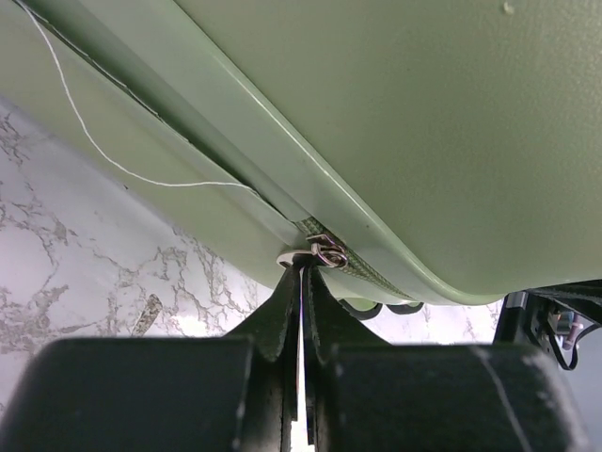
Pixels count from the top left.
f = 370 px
camera distance difference the point at (x=26, y=321) vs the point at (x=398, y=226): 50 mm
the point at (x=387, y=177) depth: 97 mm
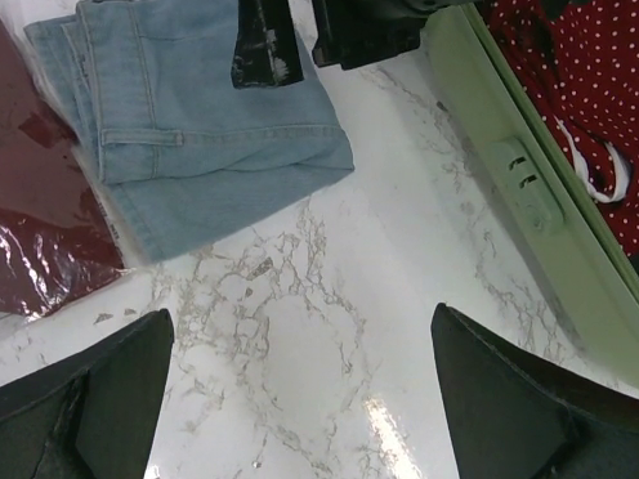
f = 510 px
camera distance difference the point at (x=23, y=16) vs the point at (x=26, y=298): 102 mm
the point at (x=427, y=85) depth: 499 mm
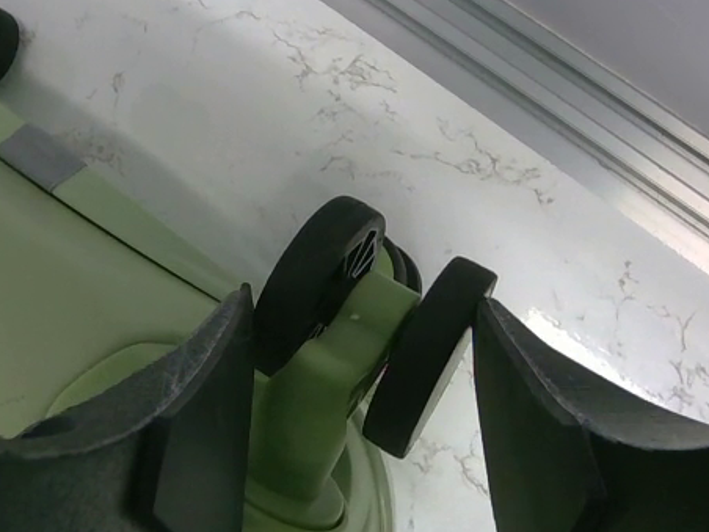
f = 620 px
the point at (x=504, y=459) depth: 116 mm
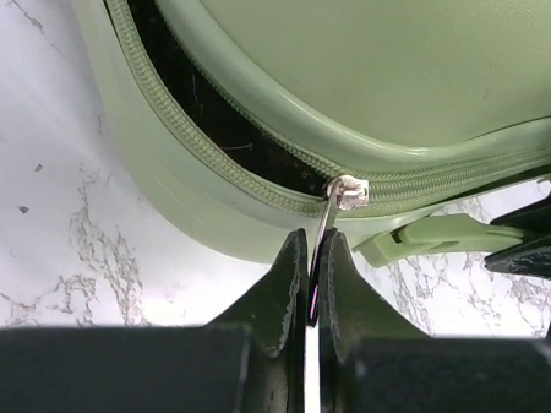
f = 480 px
the zipper track seen at (x=170, y=110) depth: 139 mm
